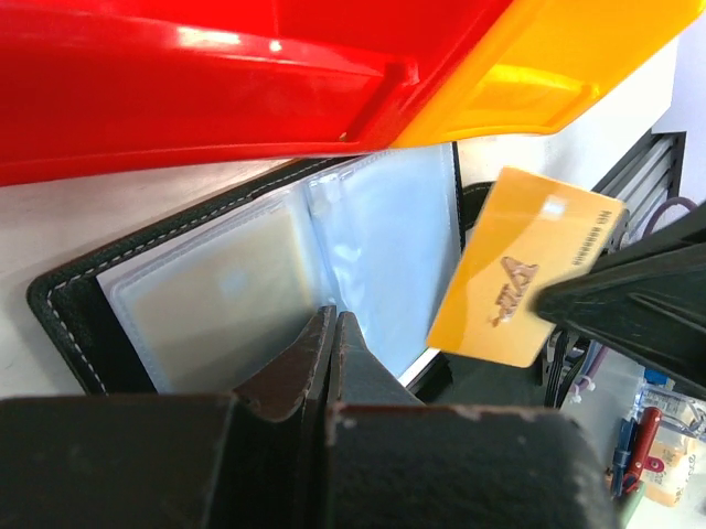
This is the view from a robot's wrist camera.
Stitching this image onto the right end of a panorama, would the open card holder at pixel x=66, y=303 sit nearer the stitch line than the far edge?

yes

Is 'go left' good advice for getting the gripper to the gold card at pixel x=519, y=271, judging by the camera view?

no

